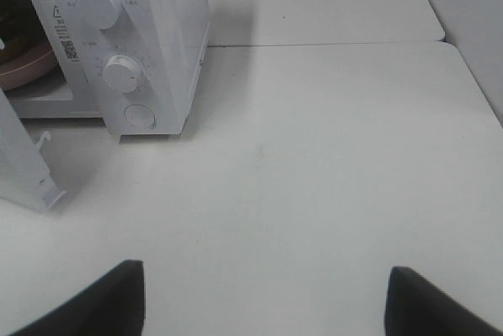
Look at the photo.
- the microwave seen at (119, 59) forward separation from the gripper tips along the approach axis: 36.6cm
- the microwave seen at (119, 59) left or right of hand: left
